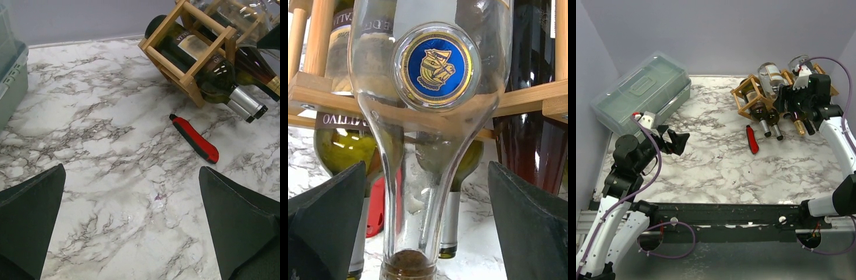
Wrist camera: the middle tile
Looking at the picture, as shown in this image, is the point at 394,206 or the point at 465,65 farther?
the point at 394,206

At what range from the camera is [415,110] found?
0.115 meters

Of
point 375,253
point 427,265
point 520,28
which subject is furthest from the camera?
point 375,253

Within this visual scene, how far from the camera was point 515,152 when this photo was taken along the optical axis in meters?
0.209

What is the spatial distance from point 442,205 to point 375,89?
6.8 cm

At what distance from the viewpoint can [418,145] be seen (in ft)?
0.410

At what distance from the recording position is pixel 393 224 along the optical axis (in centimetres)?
13.4

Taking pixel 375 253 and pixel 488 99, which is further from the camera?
pixel 375 253

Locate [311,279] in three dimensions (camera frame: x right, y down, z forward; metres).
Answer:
(-0.038, 0.045, 0.087)

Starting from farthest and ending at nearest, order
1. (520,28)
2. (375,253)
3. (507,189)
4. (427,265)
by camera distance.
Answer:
(375,253), (520,28), (427,265), (507,189)

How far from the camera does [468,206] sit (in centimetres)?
35.9

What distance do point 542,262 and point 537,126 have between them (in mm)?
143

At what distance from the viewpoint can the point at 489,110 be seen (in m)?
0.129

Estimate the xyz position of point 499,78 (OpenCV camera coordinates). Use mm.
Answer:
(35, -30, 125)

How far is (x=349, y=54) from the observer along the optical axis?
0.133m

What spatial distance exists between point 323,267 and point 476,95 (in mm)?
90

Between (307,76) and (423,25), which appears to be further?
(307,76)

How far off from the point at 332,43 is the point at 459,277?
318 mm

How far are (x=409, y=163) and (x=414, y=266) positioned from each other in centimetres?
5.1

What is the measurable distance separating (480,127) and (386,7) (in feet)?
0.232

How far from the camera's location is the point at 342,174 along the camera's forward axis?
4.95 inches

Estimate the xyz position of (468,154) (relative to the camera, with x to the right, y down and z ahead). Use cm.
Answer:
(4.1, 1.5, 27.0)

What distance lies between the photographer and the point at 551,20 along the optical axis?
186 mm
